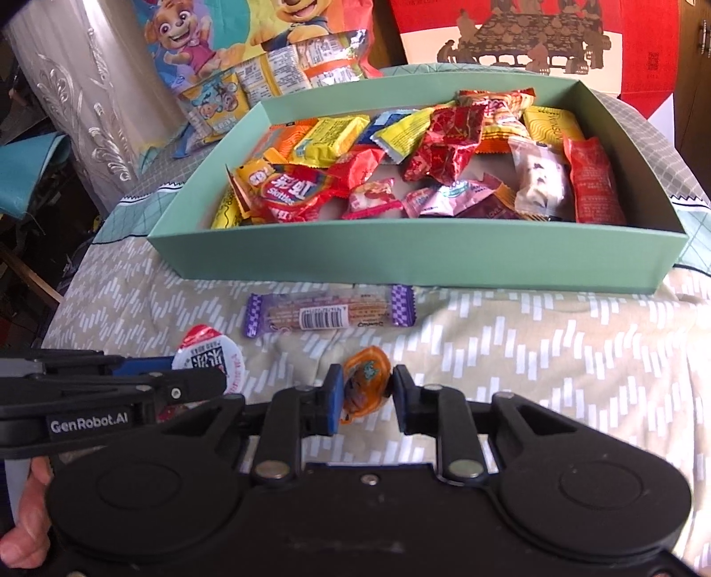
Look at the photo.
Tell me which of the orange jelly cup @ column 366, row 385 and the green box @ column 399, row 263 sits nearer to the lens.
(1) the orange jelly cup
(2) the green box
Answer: 1
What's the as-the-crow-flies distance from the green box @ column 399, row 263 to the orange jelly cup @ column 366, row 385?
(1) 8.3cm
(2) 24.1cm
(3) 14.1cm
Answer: 1
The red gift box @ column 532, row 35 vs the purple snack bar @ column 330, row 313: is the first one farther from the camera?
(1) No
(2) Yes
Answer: 2
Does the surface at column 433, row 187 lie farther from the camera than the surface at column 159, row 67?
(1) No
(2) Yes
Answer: 1
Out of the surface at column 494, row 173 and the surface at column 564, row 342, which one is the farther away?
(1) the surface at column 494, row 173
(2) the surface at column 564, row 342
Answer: 1
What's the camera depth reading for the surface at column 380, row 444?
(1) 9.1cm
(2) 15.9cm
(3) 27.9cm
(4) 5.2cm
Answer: 2
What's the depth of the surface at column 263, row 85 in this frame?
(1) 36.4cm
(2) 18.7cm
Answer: 1
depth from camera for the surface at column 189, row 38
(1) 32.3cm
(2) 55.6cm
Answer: 1
